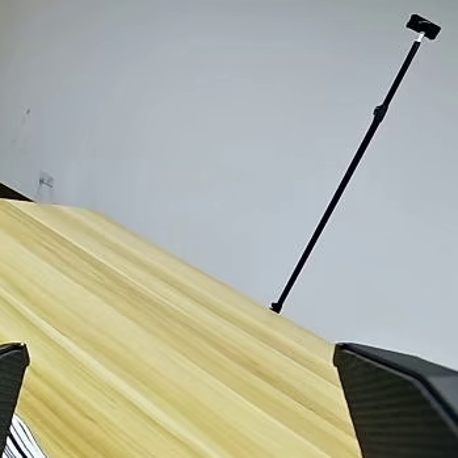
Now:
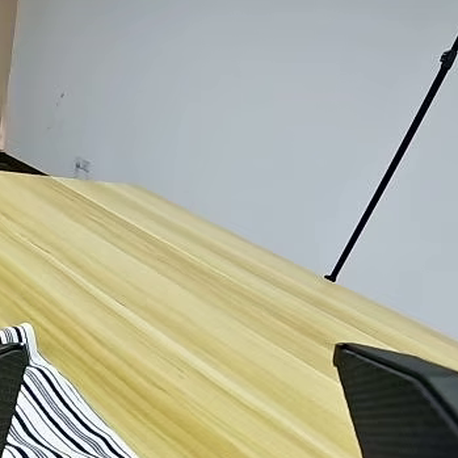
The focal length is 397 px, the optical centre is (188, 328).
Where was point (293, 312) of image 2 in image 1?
[232, 342]
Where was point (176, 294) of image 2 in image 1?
[119, 324]
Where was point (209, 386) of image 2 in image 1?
[139, 416]
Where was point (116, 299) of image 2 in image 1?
[57, 329]
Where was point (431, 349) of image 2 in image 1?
hidden
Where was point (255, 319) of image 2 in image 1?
[194, 349]
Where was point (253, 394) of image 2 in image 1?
[181, 424]
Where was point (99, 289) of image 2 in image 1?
[41, 318]
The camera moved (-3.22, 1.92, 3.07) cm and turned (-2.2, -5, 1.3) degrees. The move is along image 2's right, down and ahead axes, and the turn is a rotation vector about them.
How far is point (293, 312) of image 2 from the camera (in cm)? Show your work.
Same point in image 1: (232, 342)
Lens distortion: small
Corrected for the turn = (232, 342) rotated by (2.2, 5, -1.3) degrees = (268, 325)
Disparity in x = 268 − 293 = -25 px
Pixels from centre = 268 − 188 = 80 px
Depth = (focal length × move right − pixels from centre × move ahead) / disparity = (397 × (-3.22) − 80 × 3.07) / (-25) = (-1278.34 − 245.6) / (-25) = -1523.94 / (-25) = 61.0 cm
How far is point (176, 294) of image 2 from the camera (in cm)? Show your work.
Same point in image 1: (119, 324)
Lens distortion: small
Corrected for the turn = (119, 324) rotated by (2.2, 5, -1.3) degrees = (154, 310)
Disparity in x = 154 − 176 = -22 px
Pixels from centre = 154 − 188 = -34 px
Depth = (focal length × move right − pixels from centre × move ahead) / disparity = (397 × (-3.22) − (-34) × 3.07) / (-22) = (-1278.34 − (-104.38)) / (-22) = -1173.96 / (-22) = 53.4 cm
